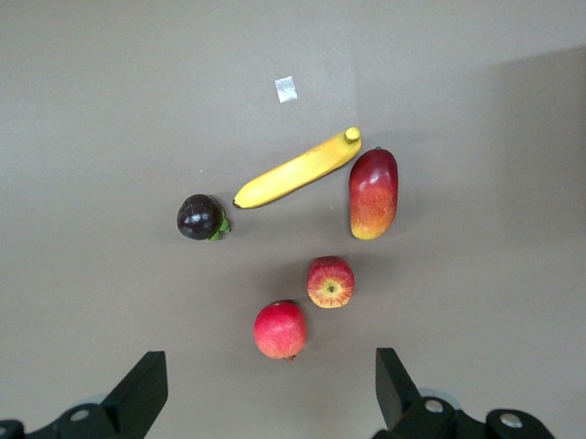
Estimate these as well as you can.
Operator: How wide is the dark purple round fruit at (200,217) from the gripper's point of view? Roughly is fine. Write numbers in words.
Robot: Six centimetres.
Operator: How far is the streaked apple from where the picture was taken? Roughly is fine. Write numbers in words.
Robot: Forty-seven centimetres.
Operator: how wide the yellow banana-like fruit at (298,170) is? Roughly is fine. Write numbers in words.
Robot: Four centimetres.
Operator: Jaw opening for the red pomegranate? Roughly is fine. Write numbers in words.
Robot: Eight centimetres.
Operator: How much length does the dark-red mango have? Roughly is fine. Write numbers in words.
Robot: Eleven centimetres.
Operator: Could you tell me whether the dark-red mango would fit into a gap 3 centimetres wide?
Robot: No.
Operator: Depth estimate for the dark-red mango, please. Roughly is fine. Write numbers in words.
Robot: Forty-four centimetres.
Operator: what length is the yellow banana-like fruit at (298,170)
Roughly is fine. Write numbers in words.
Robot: Nineteen centimetres.
